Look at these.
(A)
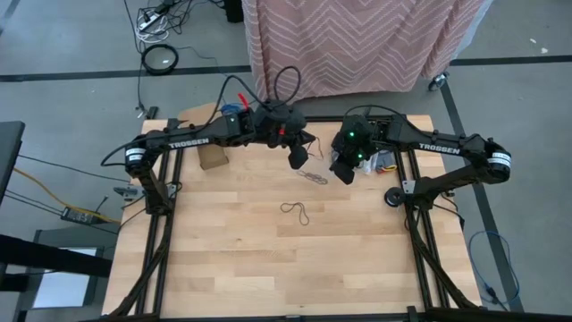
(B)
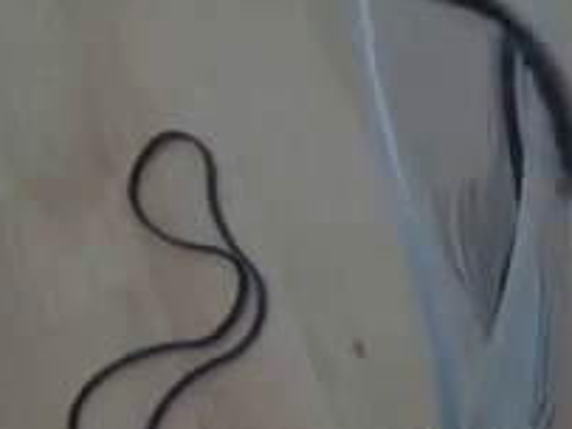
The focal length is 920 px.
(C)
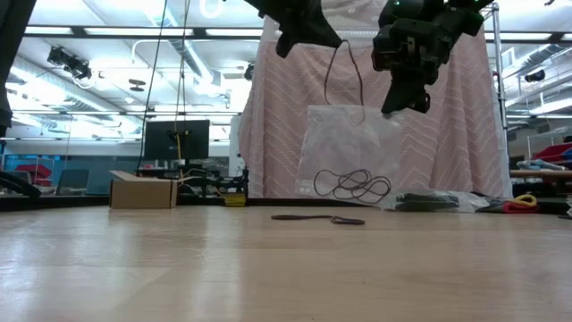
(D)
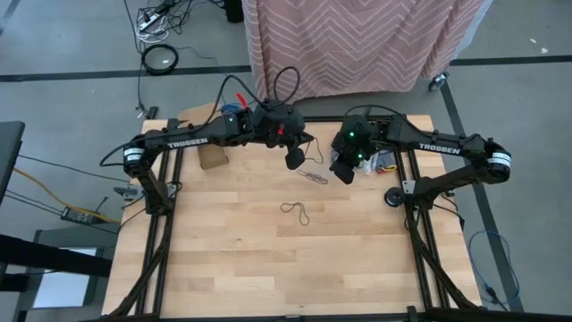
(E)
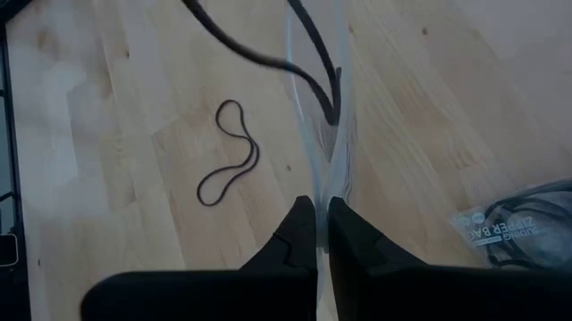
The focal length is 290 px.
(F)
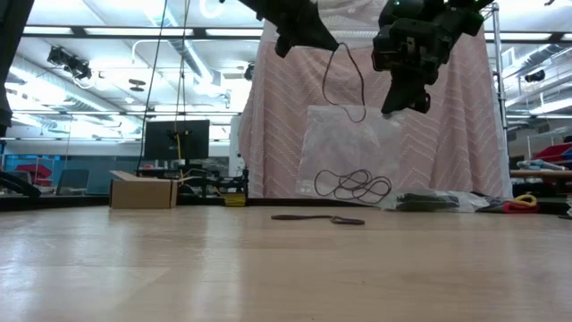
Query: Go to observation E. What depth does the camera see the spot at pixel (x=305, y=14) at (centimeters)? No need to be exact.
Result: 31 centimeters
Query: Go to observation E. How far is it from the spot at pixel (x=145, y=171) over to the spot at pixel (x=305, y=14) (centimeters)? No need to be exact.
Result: 25 centimeters
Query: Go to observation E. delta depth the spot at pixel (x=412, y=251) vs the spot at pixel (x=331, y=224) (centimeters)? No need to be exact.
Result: 15 centimeters
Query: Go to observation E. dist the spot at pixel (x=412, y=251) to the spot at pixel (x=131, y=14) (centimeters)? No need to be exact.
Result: 46 centimeters
